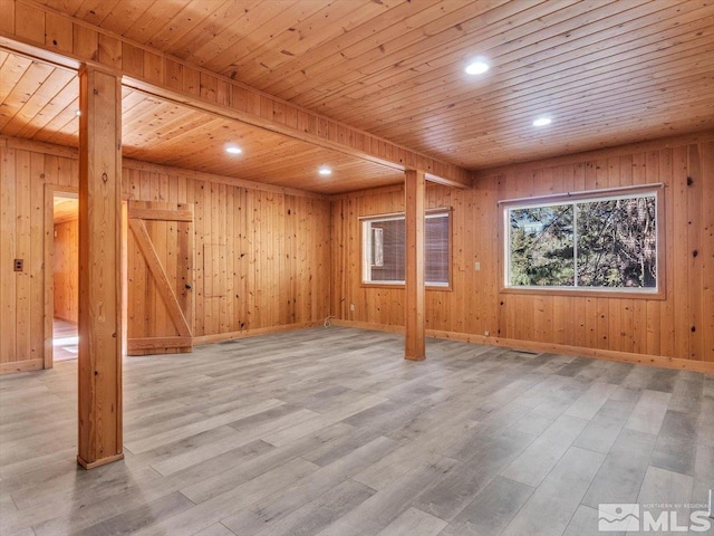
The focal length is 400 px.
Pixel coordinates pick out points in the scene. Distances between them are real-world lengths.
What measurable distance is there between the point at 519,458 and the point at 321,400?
5.67ft

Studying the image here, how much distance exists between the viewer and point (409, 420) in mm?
3137

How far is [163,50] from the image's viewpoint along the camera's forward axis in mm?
2844

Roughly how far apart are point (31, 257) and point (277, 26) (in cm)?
437

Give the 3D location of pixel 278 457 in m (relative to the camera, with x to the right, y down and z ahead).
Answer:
(-0.50, 1.21, 2.54)

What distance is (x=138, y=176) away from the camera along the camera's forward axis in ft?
18.9

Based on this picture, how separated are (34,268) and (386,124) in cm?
458

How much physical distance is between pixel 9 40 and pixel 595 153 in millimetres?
5962

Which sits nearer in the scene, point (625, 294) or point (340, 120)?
point (340, 120)

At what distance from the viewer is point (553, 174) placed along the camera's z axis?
567cm

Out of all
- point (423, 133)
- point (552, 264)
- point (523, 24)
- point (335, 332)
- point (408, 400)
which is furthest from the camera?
point (335, 332)

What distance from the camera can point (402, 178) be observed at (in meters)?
6.87

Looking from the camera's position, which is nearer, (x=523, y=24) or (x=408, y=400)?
(x=523, y=24)

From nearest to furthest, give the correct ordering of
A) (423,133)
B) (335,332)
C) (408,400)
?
(408,400) < (423,133) < (335,332)

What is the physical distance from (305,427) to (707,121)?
515 centimetres

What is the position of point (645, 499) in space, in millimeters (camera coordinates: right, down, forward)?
(1512, 1213, 2084)

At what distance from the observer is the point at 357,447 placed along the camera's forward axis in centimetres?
268

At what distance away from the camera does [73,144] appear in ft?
16.4

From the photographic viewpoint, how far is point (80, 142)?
2539mm

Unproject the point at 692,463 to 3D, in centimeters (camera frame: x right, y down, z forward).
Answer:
(207, 121, 245)

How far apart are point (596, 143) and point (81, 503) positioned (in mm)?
5982

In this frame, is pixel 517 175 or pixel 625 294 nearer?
pixel 625 294

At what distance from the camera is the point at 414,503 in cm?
205
